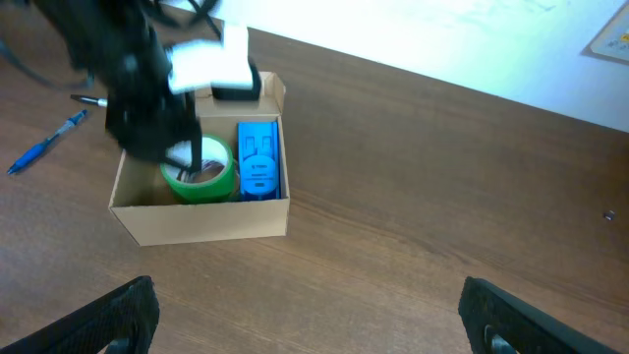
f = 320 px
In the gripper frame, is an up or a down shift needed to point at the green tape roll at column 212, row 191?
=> Down.
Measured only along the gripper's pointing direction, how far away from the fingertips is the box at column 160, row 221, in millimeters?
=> About 236 mm.
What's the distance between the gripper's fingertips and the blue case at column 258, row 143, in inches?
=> About 14.0 in.
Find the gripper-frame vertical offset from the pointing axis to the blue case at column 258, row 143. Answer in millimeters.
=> 68 mm down.
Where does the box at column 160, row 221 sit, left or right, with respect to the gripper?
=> Left.
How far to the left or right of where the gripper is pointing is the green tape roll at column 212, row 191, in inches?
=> 4.9 in left.
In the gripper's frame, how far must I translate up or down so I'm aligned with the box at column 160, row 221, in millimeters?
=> 128 mm down.
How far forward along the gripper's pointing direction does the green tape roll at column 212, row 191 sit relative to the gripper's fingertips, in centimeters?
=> About 28.1 cm.
